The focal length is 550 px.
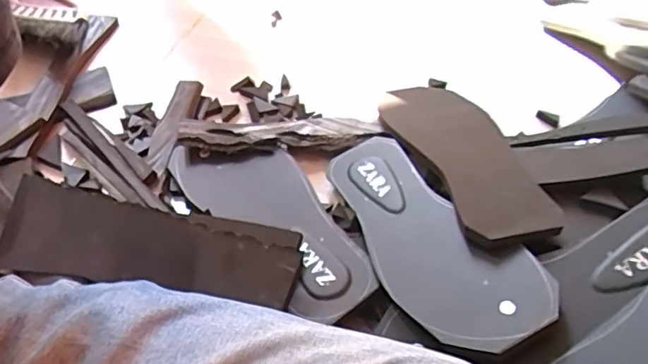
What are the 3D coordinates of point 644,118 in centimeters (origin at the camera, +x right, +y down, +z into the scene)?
(27.4, -5.4, 47.1)

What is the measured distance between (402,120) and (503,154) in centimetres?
11.8

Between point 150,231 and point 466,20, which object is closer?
point 150,231

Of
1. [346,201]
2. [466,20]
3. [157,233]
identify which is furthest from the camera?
[466,20]

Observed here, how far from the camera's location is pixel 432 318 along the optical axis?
1.287 ft

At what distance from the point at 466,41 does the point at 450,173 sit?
69.8 cm

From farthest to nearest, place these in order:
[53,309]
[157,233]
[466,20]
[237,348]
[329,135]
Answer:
1. [466,20]
2. [329,135]
3. [157,233]
4. [53,309]
5. [237,348]

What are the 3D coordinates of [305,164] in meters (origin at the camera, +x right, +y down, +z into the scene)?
(-0.019, -0.018, 0.565)

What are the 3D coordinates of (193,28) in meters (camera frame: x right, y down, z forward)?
(-0.174, -0.205, 0.733)

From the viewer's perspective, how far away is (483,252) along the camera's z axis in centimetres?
42.1

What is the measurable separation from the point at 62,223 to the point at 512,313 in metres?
0.38

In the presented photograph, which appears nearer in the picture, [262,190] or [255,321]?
[255,321]

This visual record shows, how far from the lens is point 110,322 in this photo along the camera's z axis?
1.038 feet

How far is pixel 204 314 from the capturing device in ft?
1.09

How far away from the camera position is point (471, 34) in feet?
3.46

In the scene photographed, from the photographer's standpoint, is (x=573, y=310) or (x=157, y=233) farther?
(x=157, y=233)

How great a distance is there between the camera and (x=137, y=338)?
31.1 centimetres

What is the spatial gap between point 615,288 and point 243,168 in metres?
0.33

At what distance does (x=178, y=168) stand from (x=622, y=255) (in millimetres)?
389

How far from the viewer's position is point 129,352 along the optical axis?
1.006 feet

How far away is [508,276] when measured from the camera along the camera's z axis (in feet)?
1.32

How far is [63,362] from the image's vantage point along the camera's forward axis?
303 millimetres

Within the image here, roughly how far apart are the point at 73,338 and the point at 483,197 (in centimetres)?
31.4
